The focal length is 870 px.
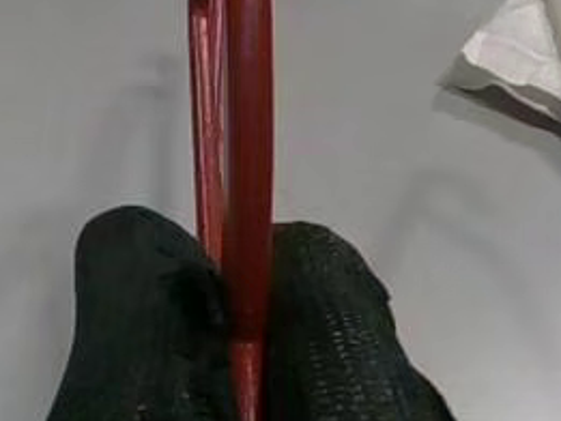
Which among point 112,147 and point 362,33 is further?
point 362,33

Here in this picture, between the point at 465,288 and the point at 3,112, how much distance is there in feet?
0.577

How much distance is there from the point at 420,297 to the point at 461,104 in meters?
0.128

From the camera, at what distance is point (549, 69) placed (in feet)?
1.096

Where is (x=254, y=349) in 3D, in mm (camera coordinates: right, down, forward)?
(-2, 12, 76)

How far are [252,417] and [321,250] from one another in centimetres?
1.9

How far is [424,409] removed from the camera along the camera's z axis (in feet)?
0.224

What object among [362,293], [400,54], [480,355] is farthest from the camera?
[400,54]

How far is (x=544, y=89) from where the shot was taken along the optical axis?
12.94 inches

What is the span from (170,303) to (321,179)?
0.223 metres

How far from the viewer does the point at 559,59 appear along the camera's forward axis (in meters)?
0.337

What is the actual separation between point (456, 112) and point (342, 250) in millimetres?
268

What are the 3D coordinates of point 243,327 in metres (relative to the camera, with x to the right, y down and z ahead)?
(-0.003, 0.010, 0.076)

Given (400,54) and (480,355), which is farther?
(400,54)

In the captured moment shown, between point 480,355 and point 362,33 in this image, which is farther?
point 362,33

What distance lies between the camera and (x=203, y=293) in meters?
0.075

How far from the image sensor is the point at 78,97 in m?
0.330

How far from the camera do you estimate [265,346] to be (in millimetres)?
75

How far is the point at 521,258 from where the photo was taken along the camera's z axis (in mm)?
265

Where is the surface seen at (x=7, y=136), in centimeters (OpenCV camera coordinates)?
(-9.7, -2.6, 30.1)

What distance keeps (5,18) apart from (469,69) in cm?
20.9

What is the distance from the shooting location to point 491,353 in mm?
229

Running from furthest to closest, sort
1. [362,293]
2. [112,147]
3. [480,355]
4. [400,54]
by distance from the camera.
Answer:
[400,54], [112,147], [480,355], [362,293]
